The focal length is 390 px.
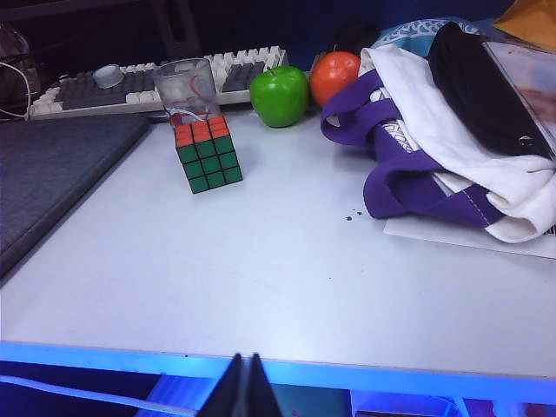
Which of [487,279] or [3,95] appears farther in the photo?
[3,95]

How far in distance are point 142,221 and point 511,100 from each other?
0.380m

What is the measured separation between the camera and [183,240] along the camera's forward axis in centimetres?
37.0

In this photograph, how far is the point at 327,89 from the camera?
508 millimetres

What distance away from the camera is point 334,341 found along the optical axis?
0.255 m

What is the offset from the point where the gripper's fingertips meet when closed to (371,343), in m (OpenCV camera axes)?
(0.065, 0.049, 0.154)

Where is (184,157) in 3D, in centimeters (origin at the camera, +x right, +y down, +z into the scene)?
(-10.2, -5.1, 41.0)

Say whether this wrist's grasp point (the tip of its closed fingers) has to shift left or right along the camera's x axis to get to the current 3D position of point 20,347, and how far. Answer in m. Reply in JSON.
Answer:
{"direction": "left", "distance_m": 0.185}

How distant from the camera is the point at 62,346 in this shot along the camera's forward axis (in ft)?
0.939

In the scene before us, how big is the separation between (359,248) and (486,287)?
95mm

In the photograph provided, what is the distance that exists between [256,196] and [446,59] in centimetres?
27.0

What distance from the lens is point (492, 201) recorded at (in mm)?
290

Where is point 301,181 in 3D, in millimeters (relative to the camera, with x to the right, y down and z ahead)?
(20, -28, 426)

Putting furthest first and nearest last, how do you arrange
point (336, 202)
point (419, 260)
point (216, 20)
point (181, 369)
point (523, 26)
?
point (216, 20) > point (523, 26) > point (336, 202) > point (419, 260) > point (181, 369)

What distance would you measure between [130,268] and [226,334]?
125 millimetres

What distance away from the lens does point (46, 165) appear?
507mm

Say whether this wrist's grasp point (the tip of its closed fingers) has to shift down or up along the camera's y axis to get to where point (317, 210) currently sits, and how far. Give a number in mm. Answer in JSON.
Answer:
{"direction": "up", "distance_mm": 34}

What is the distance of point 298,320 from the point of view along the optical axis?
0.896 ft

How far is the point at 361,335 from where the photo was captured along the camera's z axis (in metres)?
0.255

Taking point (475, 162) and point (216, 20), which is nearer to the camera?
point (475, 162)

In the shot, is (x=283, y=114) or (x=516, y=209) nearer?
(x=516, y=209)

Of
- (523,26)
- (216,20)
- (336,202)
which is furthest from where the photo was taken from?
(216,20)

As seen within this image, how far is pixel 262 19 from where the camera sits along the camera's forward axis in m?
0.691

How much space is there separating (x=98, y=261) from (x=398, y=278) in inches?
10.36

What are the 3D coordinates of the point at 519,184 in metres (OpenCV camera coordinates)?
(0.174, -0.017, 0.292)

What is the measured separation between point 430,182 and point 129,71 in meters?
0.596

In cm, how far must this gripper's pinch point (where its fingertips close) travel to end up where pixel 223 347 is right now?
18.0
